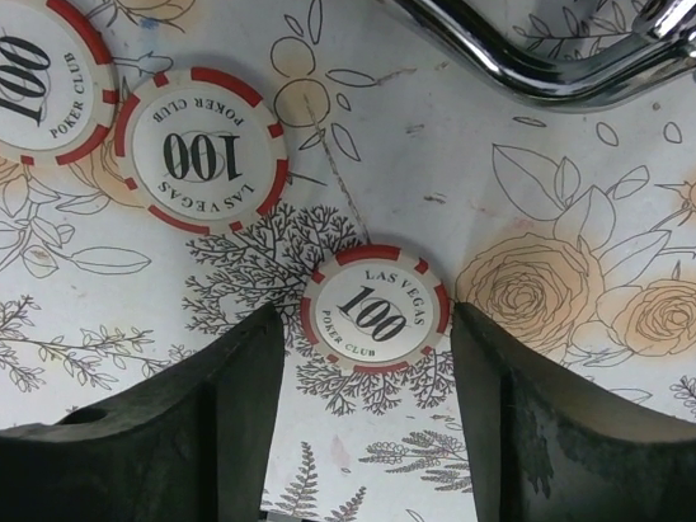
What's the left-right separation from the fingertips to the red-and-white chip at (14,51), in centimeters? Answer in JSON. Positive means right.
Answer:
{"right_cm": -7.6}
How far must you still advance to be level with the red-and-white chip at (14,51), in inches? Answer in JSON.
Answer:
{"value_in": 1.0}
